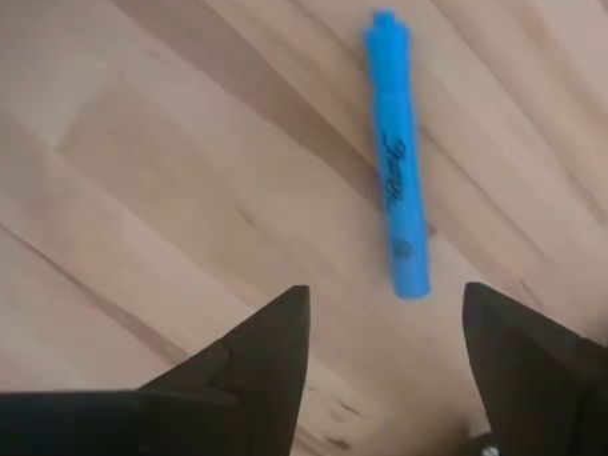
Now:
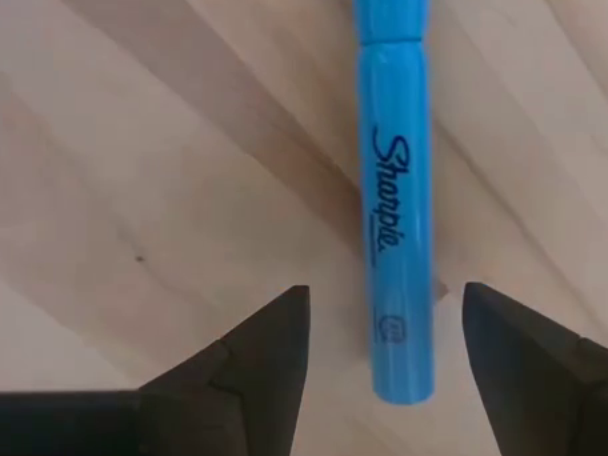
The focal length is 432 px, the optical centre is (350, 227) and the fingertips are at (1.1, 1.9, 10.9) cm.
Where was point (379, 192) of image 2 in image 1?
[389, 170]
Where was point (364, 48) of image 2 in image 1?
[375, 92]
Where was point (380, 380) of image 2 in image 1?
[398, 284]
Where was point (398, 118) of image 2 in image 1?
[397, 129]
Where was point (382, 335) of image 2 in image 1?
[398, 255]
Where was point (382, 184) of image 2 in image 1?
[391, 166]
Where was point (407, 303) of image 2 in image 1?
[411, 234]
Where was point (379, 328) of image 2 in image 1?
[396, 251]
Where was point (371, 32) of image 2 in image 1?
[379, 85]
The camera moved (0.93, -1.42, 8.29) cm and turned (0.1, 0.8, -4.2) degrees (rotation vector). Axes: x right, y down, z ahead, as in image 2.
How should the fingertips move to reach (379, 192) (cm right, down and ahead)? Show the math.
In image 1: (389, 170)
Lens distortion: small
Corrected for the turn = (389, 170) rotated by (-0.1, -0.8, 4.2) degrees = (387, 174)
Disparity in y = 174 − 192 = -18 px
Pixels from centre = 174 − 227 = -53 px
Depth = (focal length × move down − pixels from centre × move ahead) ÷ disparity = (432 × (-1.42) − (-53) × 8.29) ÷ (-18) = (-613.44 − (-439.37)) ÷ (-18) = -174.07 ÷ (-18) = 9.7 cm
Right of the camera = (x − centre x) × depth ÷ focal length = (379 − 350) × 9.7 ÷ 432 = 0.7 cm
Down from the camera = (y − centre y) × depth ÷ focal length = (192 − 227) × 9.7 ÷ 432 = -0.8 cm
From the fingertips = (right, down, depth) − fingertips = (0.7, -0.8, 9.7) − (1.1, 1.9, 10.9) = (-0.4, -2.7, -1.2) cm
Is that point where the fingertips would close? no
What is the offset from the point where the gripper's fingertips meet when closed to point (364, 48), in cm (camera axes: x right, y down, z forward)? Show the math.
In image 1: (375, 92)
Lens distortion: small
Corrected for the turn = (375, 92) rotated by (-0.1, -0.8, 4.2) degrees = (379, 95)
Disparity in y = 95 − 48 = 47 px
Pixels from centre = 95 − 227 = -132 px
Depth = (focal length × move down − pixels from centre × move ahead) ÷ disparity = (432 × (-1.42) − (-132) × 8.29) ÷ 47 = (-613.44 − (-1094.28)) ÷ 47 = 480.84 ÷ 47 = 10.2 cm
Right of the camera = (x − centre x) × depth ÷ focal length = (364 − 350) × 10.2 ÷ 432 = 0.3 cm
Down from the camera = (y − centre y) × depth ÷ focal length = (48 − 227) × 10.2 ÷ 432 = -4.2 cm
From the fingertips = (right, down, depth) − fingertips = (0.3, -4.2, 10.2) − (1.1, 1.9, 10.9) = (-0.8, -6.1, -0.7) cm
Is that point where the fingertips would close? no
